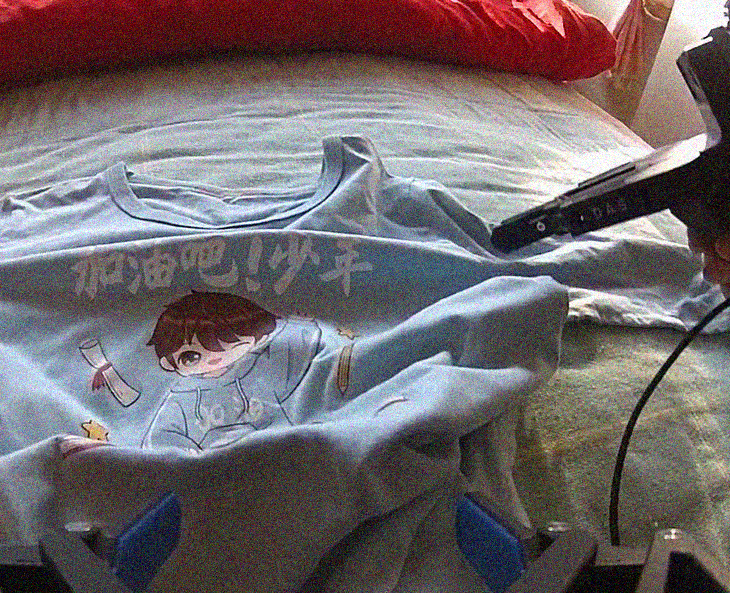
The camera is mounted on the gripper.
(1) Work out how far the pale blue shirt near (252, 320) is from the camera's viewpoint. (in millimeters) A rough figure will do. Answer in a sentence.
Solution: The distance from the camera to the pale blue shirt near (252, 320) comes out to 282 millimetres.
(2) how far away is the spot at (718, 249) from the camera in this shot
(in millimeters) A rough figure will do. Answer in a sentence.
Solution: The spot at (718, 249) lies at roughly 254 millimetres from the camera.
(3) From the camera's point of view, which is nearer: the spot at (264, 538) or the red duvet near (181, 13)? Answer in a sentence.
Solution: Out of the spot at (264, 538) and the red duvet near (181, 13), closest to the camera is the spot at (264, 538).
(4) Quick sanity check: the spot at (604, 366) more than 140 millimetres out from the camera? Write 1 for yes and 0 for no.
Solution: 1
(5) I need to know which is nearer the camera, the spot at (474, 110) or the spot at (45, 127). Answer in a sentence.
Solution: In the depth comparison of the spot at (474, 110) and the spot at (45, 127), the closer one is the spot at (45, 127).
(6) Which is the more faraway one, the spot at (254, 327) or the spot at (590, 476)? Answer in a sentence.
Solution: Looking at the spot at (254, 327) and the spot at (590, 476), the one further back is the spot at (254, 327).
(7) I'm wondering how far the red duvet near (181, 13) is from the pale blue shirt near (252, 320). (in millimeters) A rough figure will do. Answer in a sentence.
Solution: Taking depth into account, the pale blue shirt near (252, 320) and the red duvet near (181, 13) are 537 millimetres apart.
